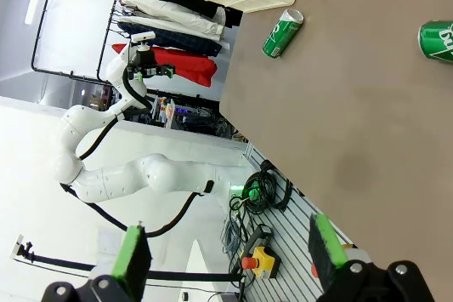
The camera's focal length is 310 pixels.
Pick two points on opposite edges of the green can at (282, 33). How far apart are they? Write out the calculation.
Physical size ≈ 5.2 cm
Opposite edges: (273, 27), (291, 38)
Size in pixels = √((291 − 273)² + (38 − 27)²) = 21 px
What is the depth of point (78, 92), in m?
5.35
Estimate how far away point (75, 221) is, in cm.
200.8
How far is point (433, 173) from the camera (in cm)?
33.2
